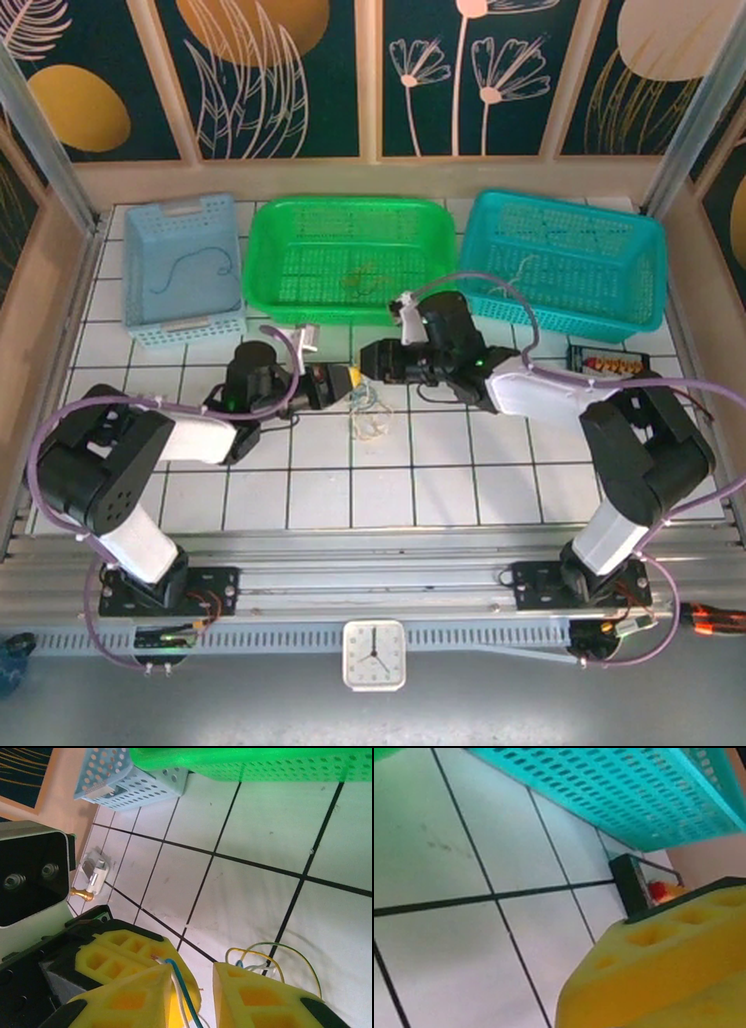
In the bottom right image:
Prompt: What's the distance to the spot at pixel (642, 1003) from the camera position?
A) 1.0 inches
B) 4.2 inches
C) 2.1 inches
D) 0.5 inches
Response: B)

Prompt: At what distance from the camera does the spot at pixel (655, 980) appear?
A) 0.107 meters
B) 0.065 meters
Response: A)

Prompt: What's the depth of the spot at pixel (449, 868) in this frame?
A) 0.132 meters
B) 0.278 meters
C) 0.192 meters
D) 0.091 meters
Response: B)

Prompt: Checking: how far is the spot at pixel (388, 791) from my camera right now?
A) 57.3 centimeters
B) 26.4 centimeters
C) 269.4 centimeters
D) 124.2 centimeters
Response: B)

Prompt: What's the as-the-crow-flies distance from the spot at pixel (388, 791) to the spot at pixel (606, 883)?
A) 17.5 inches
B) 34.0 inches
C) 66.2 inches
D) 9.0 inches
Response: D)

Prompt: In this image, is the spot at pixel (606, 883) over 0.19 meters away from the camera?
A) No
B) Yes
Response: B)

